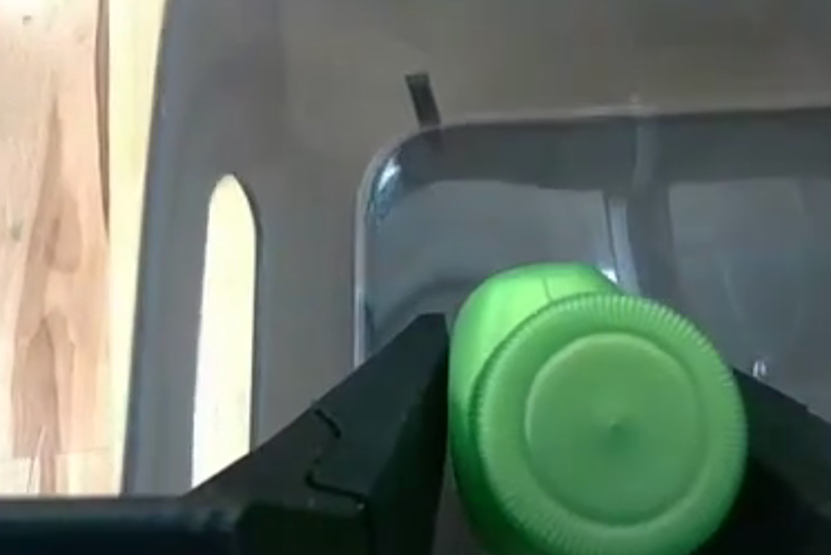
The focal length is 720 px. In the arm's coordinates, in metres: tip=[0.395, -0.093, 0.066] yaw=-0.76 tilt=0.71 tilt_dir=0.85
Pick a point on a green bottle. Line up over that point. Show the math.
Green bottle: pixel (598, 429)
Spot straight below the gripper: (538, 349)
Error right in the picture ≈ 0.003 m
Error up in the picture ≈ -0.015 m
Picture right, in the arm's axes = (cos(yaw), sin(yaw)) = (cos(-0.76), sin(-0.76)) = (0.725, -0.689)
Picture up, in the arm's axes = (-sin(yaw), cos(yaw)) = (0.689, 0.725)
Move = error right * picture right + error up * picture up = 0.003 * (0.725, -0.689) + (-0.015) * (0.689, 0.725) = (-0.008, -0.013) m
New position = tip + move = (0.395, -0.093) + (-0.008, -0.013) = (0.387, -0.106) m
Length of the move = sqrt((-0.008)^2 + (-0.013)^2) = 0.015 m
Lined up before the move (within 0.02 m)? 0.015 < 0.02, so yes
